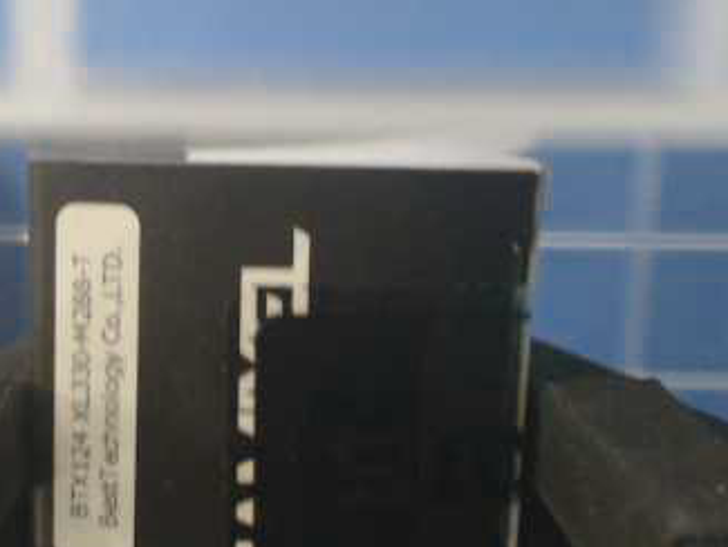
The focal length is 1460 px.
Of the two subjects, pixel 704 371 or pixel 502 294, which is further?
pixel 704 371

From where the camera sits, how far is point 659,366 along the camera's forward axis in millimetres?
248

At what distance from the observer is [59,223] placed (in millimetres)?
131

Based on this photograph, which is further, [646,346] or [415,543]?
[646,346]

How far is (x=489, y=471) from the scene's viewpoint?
0.135 meters

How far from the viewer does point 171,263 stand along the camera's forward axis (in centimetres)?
13.1

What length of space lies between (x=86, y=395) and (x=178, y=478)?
0.038ft

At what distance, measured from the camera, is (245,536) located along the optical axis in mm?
135

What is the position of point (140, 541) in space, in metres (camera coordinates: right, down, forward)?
(-0.021, 0.025, 0.136)

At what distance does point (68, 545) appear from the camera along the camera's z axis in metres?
0.136

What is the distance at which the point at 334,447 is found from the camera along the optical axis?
5.29 inches

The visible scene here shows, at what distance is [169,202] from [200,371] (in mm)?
16

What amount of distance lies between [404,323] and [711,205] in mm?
126

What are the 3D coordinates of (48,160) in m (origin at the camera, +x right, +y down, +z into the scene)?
(-0.028, -0.010, 0.130)

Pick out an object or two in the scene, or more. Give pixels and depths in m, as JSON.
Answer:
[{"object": "box", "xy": [166, 297], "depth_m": 0.132}]

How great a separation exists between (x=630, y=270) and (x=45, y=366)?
13.5 centimetres

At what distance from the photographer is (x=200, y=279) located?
0.432 ft

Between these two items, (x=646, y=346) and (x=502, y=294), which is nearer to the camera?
(x=502, y=294)
